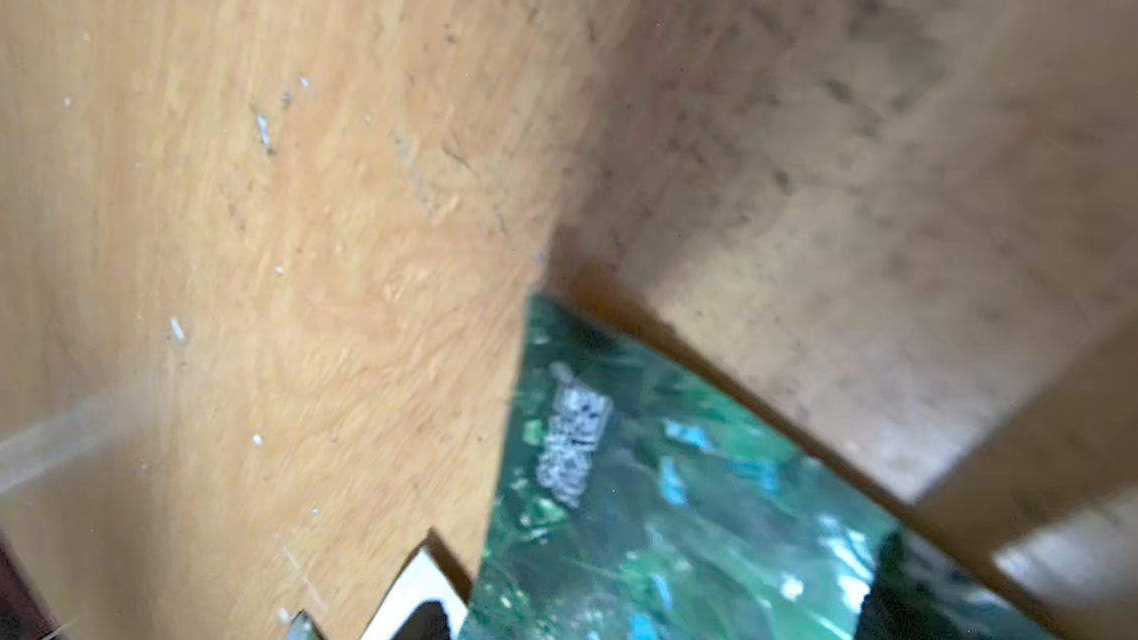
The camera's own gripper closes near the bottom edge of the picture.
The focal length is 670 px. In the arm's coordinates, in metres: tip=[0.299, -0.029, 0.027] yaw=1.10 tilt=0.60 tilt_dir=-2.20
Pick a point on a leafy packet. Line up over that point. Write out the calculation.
Leafy packet: pixel (603, 468)
Where the gripper would land: (700, 554)
Gap right in the picture ≈ -0.020 m
Gap up in the picture ≈ 0.007 m
Picture right, in the arm's axes = (cos(yaw), sin(yaw)) = (cos(1.10), sin(1.10)) = (0.454, 0.891)
Picture up, in the arm's axes = (-sin(yaw), cos(yaw)) = (-0.891, 0.454)
Move = gap right * picture right + gap up * picture up = -0.020 * (0.454, 0.891) + 0.007 * (-0.891, 0.454) = (-0.015, -0.015) m
New position = tip + move = (0.299, -0.029) + (-0.015, -0.015) = (0.284, -0.044) m
Distance to move = sqrt((-0.015)^2 + (-0.015)^2) = 0.021 m
Lined up before the move (within 0.02 m)? 0.021 >= 0.02, so no
